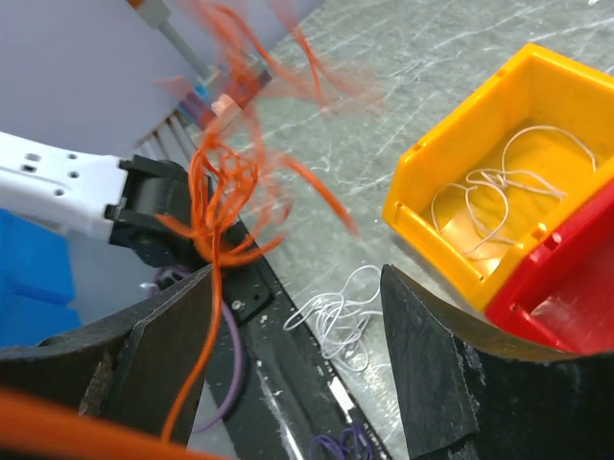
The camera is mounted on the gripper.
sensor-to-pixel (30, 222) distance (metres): 0.556
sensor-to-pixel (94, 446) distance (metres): 0.069
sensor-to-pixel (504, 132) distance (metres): 0.350
